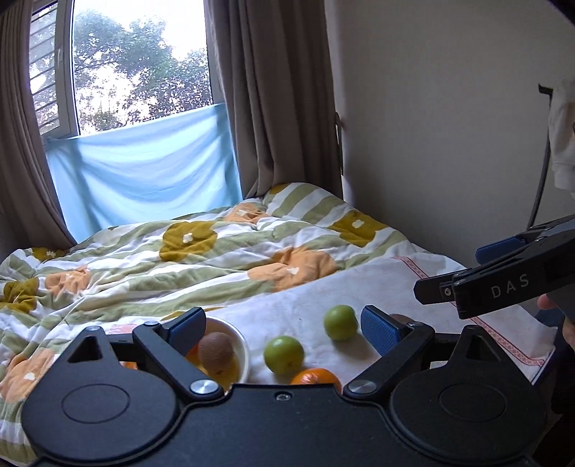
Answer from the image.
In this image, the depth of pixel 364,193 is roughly 1435 mm.
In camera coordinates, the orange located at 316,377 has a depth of 280 mm.
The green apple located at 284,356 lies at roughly 322 mm from the camera.
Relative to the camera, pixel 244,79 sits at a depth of 1128 mm.
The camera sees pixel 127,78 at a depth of 1103 mm.
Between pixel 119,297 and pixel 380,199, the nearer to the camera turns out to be pixel 119,297.
